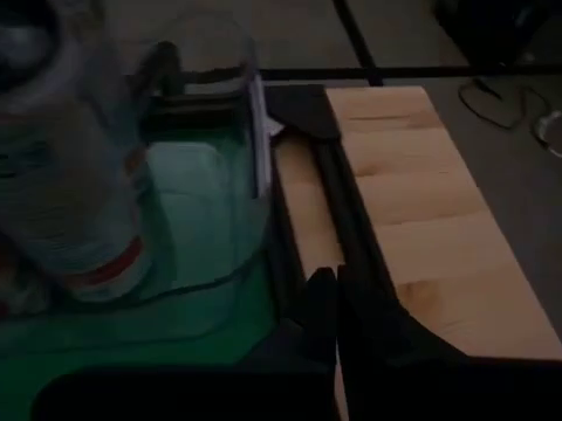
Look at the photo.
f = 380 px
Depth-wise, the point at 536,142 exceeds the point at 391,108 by 113.3 centimeters.
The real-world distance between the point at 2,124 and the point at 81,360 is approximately 15.0 centimeters.
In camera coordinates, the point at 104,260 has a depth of 19.0 centimeters.
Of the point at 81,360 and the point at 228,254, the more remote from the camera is the point at 228,254.
